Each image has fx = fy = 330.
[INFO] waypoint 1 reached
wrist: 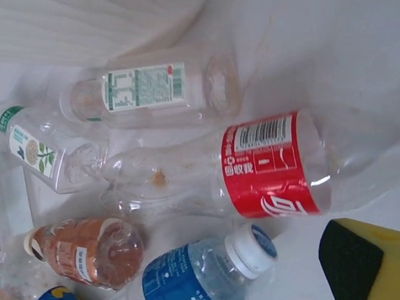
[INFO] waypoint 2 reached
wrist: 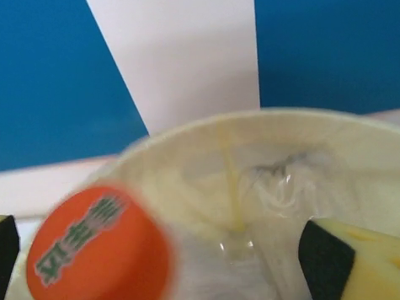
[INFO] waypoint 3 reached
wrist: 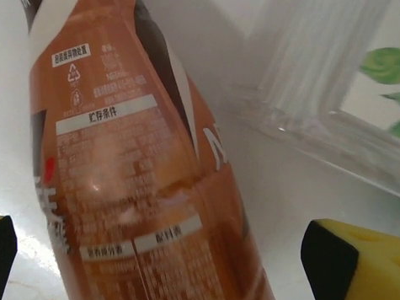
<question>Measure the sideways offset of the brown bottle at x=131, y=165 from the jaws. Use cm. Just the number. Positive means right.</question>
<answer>-0.7</answer>
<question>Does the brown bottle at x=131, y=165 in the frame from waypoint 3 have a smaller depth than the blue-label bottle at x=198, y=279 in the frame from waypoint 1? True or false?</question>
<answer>True.</answer>
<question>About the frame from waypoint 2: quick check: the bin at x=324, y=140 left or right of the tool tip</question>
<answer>right</answer>
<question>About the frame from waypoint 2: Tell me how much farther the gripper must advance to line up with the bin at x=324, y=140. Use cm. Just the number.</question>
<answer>9.0</answer>
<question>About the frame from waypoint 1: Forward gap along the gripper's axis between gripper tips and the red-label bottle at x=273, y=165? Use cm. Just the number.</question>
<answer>7.9</answer>
